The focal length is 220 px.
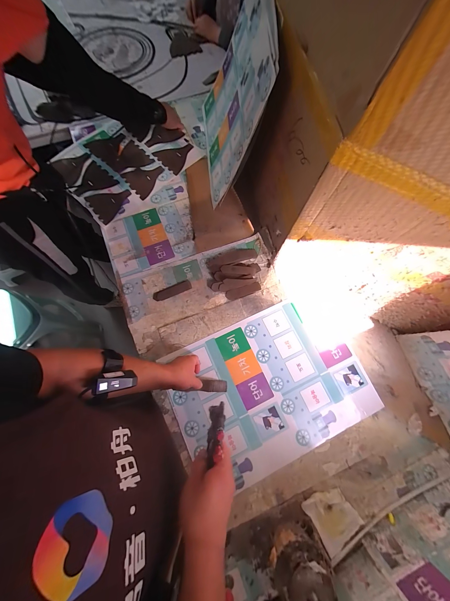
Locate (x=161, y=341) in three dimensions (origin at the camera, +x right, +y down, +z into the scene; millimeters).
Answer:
(-185, 118, 632)

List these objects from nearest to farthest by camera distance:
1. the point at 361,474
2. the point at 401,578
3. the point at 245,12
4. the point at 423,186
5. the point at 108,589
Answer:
the point at 108,589 → the point at 423,186 → the point at 401,578 → the point at 361,474 → the point at 245,12

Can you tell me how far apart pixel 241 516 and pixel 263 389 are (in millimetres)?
284

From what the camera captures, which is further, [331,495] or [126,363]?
[331,495]

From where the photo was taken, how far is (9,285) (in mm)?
1384

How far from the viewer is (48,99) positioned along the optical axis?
86.7 centimetres

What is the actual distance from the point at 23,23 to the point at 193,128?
2.117ft

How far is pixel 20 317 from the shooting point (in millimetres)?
962

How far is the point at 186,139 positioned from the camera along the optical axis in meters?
0.872

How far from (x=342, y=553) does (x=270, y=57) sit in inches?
42.64

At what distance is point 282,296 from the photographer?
66.3cm

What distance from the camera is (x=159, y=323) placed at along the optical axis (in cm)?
64.9

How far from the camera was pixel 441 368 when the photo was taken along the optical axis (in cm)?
55.1

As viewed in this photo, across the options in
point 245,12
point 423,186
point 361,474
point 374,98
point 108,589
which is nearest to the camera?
point 108,589

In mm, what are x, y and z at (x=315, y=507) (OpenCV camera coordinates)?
(215, 491, 515)

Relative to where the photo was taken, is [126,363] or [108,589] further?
[126,363]

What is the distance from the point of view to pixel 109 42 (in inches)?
42.28

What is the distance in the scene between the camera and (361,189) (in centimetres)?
36.4

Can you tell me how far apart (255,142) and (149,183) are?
40.4 cm

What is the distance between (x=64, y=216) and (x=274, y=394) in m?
0.823

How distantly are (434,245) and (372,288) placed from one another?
0.191 meters

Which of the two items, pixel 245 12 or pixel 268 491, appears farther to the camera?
pixel 245 12

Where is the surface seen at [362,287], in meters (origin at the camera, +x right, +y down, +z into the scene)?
(0.367, -0.034, 0.573)
